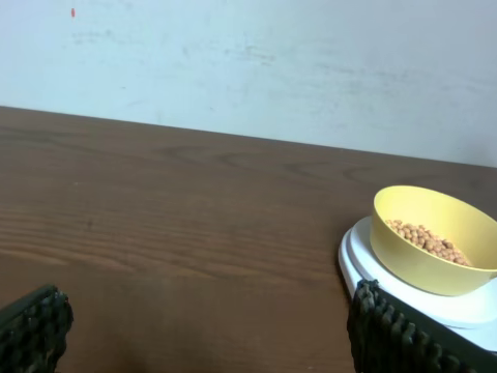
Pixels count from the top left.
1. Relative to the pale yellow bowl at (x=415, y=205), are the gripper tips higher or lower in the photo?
Lower.
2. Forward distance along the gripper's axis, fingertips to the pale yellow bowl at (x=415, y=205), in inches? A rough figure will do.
9 inches.
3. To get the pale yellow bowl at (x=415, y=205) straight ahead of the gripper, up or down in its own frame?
Down.
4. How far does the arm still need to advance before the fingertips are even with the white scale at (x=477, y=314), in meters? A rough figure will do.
0.13 meters.
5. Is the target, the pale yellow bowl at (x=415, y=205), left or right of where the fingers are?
Right.
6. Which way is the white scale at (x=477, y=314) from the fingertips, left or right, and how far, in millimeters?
220 millimeters right.
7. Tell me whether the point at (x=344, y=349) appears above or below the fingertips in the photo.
Below.
